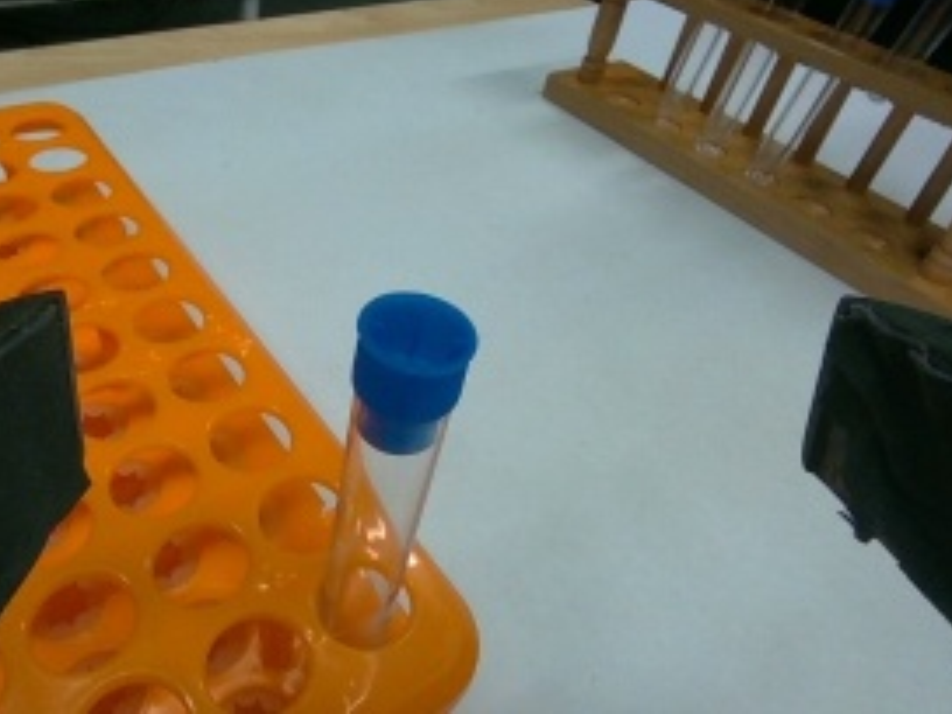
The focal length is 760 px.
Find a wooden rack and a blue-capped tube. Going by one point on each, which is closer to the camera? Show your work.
Wooden rack: pixel (915, 264), depth ≈ 33.0 cm
Blue-capped tube: pixel (414, 344), depth ≈ 10.4 cm
Compare the depths: 10.4 < 33.0
Closer to the camera: blue-capped tube
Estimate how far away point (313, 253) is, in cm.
30.8
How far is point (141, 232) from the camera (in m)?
0.22
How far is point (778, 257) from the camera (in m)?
0.35
